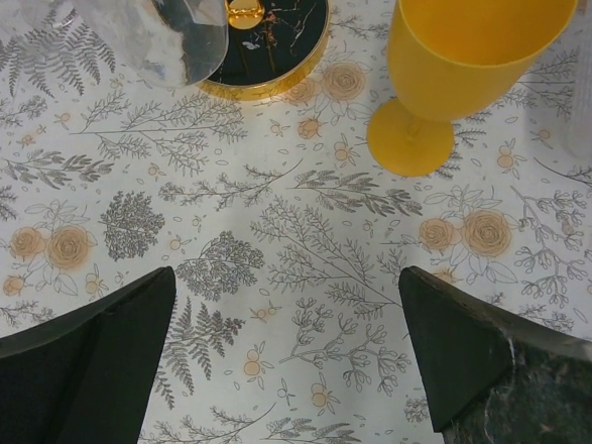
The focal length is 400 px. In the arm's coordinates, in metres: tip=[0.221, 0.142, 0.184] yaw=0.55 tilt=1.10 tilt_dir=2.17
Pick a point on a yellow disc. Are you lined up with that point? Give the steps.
Yellow disc: pixel (408, 145)
Where the gripper would land if it went straight down: (311, 297)
Offset right in the picture: about 0.086 m
Offset up in the picture: about 0.128 m
Picture right, in the arm's axes = (cos(yaw), sin(yaw)) = (cos(0.55), sin(0.55)) = (0.853, 0.523)
Picture up, in the arm's axes = (-sin(yaw), cos(yaw)) = (-0.523, 0.853)
Move = offset right * picture right + offset up * picture up = 0.086 * (0.853, 0.523) + 0.128 * (-0.523, 0.853) = (0.006, 0.154) m
Target = tip + move = (0.221, 0.142) + (0.006, 0.154) = (0.227, 0.296) m
Length of the move = sqrt(0.006^2 + 0.154^2) = 0.154 m
Lined up (within 0.02 m)? 0.154 >= 0.02, so no
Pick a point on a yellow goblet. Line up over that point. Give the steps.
Yellow goblet: pixel (464, 35)
Where the gripper would land if it went straight down: (311, 297)
Offset right in the picture: about 0.101 m
Offset up in the picture: about 0.149 m
Picture right, in the arm's axes = (cos(yaw), sin(yaw)) = (cos(0.55), sin(0.55)) = (0.853, 0.523)
Picture up, in the arm's axes = (-sin(yaw), cos(yaw)) = (-0.523, 0.853)
Move = offset right * picture right + offset up * picture up = 0.101 * (0.853, 0.523) + 0.149 * (-0.523, 0.853) = (0.008, 0.180) m
Target = tip + move = (0.221, 0.142) + (0.008, 0.180) = (0.229, 0.322) m
Length of the move = sqrt(0.008^2 + 0.180^2) = 0.180 m
Lined up before the move (within 0.02 m)? 0.180 >= 0.02, so no
